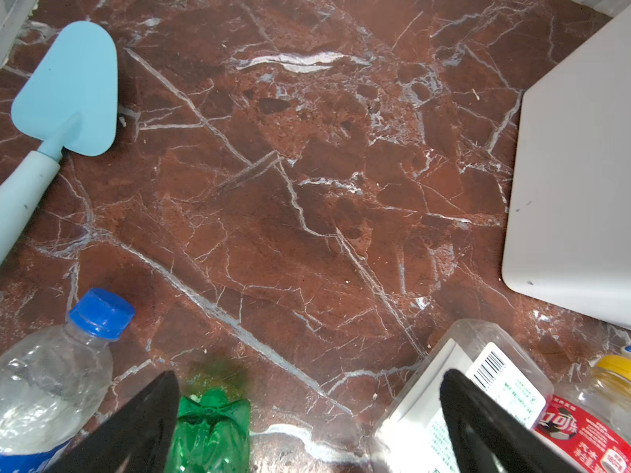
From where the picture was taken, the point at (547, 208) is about 21 cm away.
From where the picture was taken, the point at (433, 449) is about 17 cm away.
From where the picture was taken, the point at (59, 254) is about 19 cm away.
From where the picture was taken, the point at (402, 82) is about 26 cm away.
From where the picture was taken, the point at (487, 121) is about 26 cm away.
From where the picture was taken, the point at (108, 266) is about 19 cm away.
